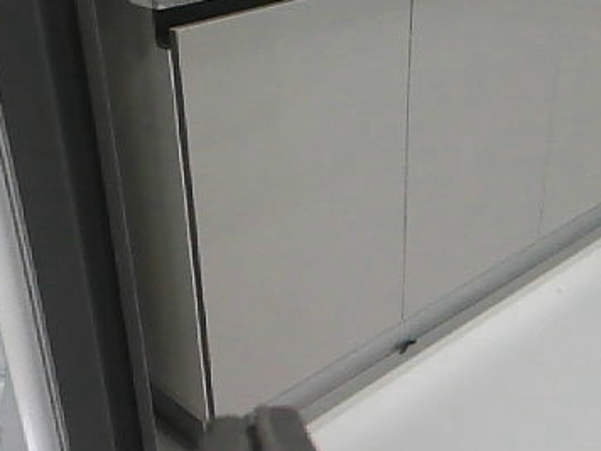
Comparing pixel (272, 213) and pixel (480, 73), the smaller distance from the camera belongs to pixel (272, 213).
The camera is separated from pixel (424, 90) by 1.59 metres.
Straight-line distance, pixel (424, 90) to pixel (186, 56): 0.58 metres.
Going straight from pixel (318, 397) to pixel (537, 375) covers 0.39 metres.
